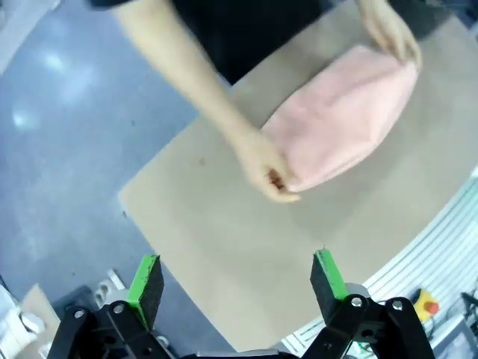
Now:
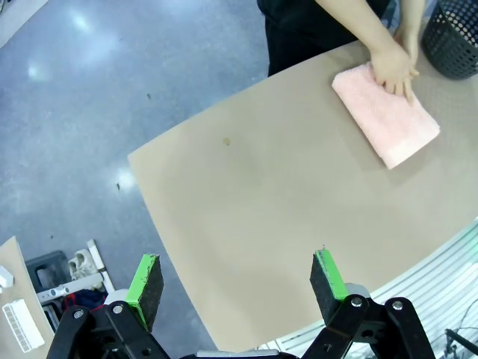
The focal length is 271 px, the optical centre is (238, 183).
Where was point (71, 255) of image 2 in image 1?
[95, 287]
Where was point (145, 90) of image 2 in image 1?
[128, 118]
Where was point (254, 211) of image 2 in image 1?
[241, 221]
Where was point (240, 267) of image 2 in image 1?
[241, 275]
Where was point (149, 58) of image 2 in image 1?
[125, 84]
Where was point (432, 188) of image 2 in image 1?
[415, 160]
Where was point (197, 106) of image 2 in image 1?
[181, 120]
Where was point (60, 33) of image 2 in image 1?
[35, 78]
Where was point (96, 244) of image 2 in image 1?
[116, 272]
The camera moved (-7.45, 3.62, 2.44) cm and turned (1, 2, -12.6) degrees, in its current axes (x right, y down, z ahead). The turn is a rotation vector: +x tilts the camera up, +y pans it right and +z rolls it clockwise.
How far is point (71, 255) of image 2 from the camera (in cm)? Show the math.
In image 1: (95, 287)
Lens distortion: too large to triangulate
Depth ≈ 167.3 cm
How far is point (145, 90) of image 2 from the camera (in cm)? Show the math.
In image 1: (128, 118)
Lens distortion: too large to triangulate
Depth ≈ 169.4 cm
